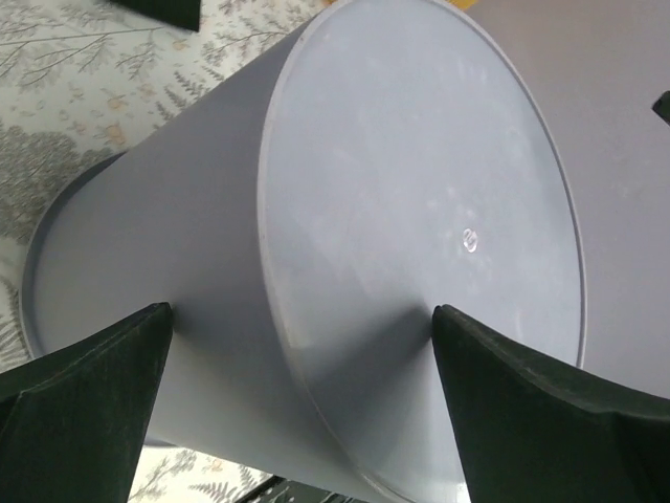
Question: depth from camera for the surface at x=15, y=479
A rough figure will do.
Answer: 0.07 meters.

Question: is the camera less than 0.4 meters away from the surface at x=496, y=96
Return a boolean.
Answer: True

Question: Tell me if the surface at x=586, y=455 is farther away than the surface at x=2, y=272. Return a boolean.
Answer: False

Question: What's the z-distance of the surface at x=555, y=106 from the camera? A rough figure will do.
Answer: 0.70 meters.

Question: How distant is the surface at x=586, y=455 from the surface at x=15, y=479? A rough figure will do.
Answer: 0.09 meters.

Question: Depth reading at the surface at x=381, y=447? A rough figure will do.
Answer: 0.13 meters.

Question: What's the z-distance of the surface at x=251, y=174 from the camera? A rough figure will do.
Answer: 0.11 meters.

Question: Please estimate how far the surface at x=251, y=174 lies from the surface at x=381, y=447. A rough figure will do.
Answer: 0.08 meters.

